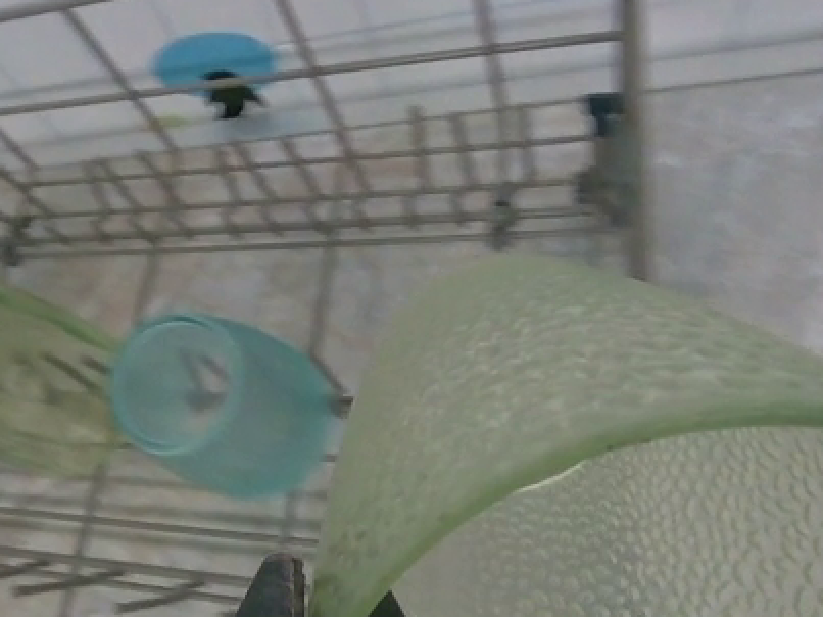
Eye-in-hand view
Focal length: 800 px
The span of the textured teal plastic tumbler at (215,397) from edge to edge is 0.07 meters.
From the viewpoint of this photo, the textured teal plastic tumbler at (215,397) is 0.29 meters away.
